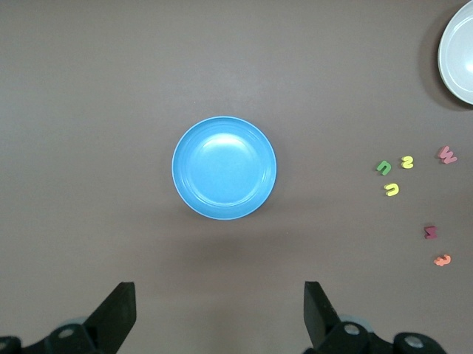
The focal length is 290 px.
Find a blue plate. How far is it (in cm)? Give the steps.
Position in the image: (224, 158)
Edges: (172, 168), (276, 168)
Apparent size = 276 - 172 = 104 px
True size ≈ 19.5 cm
Depth = focal length × true size / apparent size = 290 × 19.5 / 104 = 54.4 cm
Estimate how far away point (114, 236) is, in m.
0.580
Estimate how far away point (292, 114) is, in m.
0.550
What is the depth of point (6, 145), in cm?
55.1
